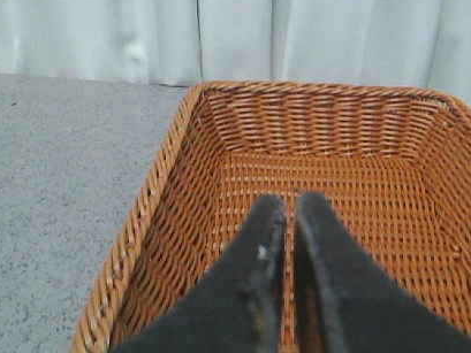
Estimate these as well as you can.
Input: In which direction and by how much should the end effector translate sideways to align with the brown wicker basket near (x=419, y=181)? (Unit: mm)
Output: 113 millimeters to the right
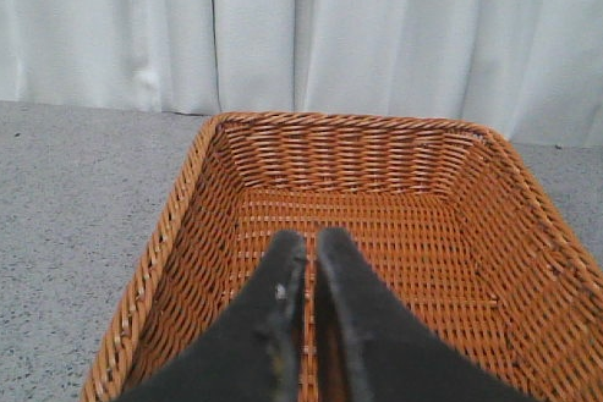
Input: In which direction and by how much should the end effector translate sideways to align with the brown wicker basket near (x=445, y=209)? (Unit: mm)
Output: 113 millimeters to the right
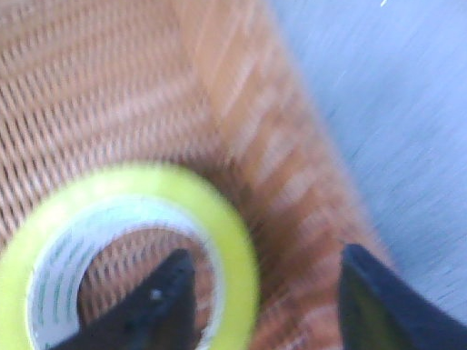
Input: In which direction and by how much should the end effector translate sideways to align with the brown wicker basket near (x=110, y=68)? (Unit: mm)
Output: 87 millimeters to the left
